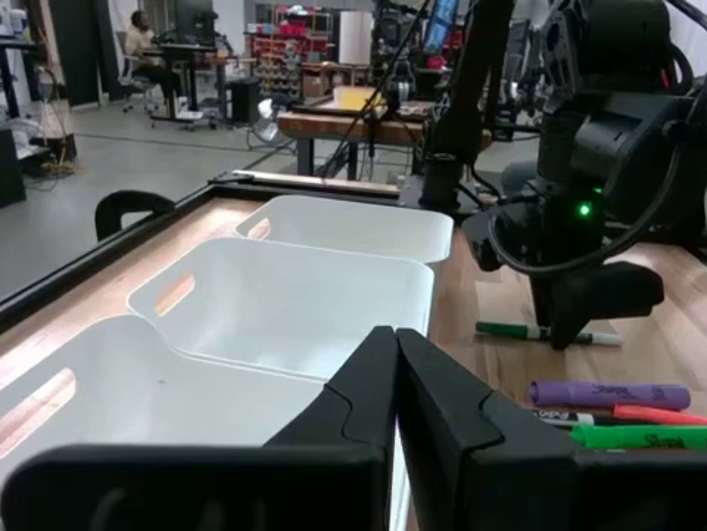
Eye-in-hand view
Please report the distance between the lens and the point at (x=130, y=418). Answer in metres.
around 0.301m

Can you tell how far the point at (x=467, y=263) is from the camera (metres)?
around 0.596m

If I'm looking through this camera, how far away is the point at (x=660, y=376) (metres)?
around 0.394m

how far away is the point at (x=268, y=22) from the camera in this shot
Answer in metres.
around 4.152m

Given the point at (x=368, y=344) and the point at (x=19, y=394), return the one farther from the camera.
the point at (x=19, y=394)

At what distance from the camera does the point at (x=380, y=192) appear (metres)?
around 0.826m

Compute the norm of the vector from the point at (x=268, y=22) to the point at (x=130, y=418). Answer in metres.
around 4.477m

